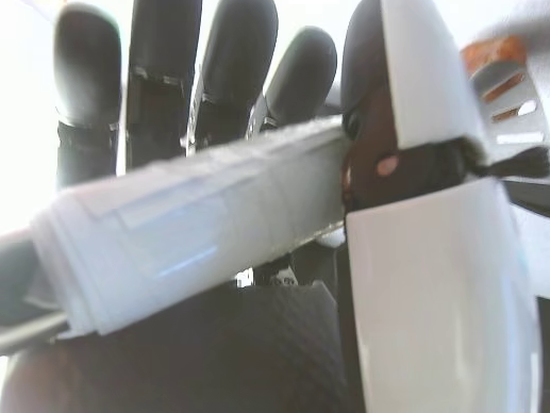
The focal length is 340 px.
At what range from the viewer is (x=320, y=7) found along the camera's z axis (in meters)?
0.187

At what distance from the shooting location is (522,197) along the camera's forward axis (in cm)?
23.4

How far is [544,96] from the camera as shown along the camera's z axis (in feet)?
0.588

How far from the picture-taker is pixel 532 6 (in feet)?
0.467

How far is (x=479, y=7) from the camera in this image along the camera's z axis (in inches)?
6.02
